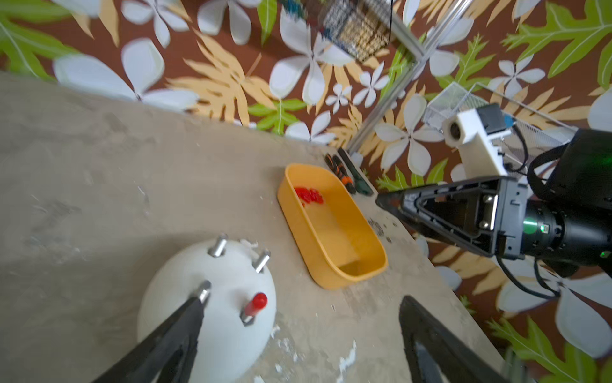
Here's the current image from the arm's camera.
**I need the approach-axis distance from the fingertips to the orange tray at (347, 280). Give it in millimetres. Roughly is fine. Write numbers in words.**
one hundred sixty-seven millimetres

**How far left/right must the TCP travel to sit in line with the orange tray? Give it in millimetres. Roughly is fine. Write numbers in words.**
sixty-six millimetres right

